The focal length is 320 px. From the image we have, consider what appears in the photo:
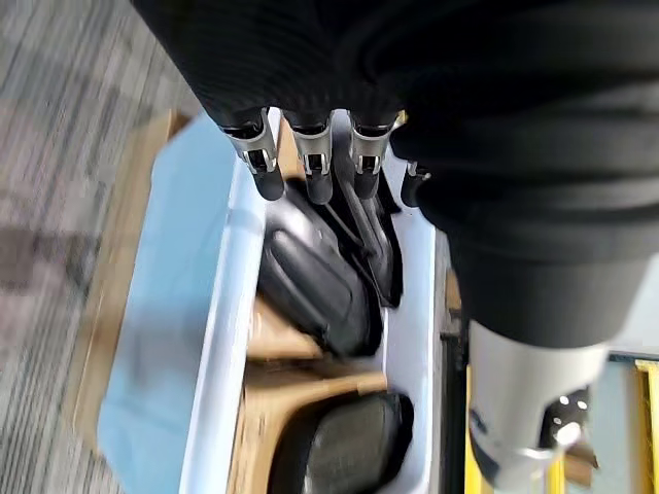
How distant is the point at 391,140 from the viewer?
7.2 centimetres

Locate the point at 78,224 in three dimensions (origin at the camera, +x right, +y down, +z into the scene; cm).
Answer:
(-42.0, -6.6, 52.7)

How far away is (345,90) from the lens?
2.86 inches

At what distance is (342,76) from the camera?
6.7cm

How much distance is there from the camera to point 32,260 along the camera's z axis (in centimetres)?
48.4

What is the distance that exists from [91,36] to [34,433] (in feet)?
2.113

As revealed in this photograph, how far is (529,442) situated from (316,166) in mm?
134

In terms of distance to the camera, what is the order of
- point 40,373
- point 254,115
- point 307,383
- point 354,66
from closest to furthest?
1. point 354,66
2. point 254,115
3. point 307,383
4. point 40,373

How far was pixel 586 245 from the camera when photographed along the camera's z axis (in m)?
0.053

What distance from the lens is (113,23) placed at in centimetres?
56.5

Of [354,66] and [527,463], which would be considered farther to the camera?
[527,463]

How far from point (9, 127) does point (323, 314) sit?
1.755ft

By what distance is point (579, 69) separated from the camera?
42 mm

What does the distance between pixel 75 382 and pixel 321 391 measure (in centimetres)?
40.6

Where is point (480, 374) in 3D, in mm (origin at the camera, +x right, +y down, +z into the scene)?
(36, 27, 82)

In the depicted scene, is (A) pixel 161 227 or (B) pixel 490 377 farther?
(A) pixel 161 227

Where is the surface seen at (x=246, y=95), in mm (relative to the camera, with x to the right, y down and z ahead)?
(-23, -43, 81)

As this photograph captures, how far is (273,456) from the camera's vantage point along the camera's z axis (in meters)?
0.288

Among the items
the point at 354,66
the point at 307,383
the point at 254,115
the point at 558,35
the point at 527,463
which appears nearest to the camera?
the point at 558,35

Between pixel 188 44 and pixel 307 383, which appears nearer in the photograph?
pixel 188 44

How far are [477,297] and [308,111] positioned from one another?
0.064 metres

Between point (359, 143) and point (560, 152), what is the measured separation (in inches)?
4.11

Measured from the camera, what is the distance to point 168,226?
0.353m
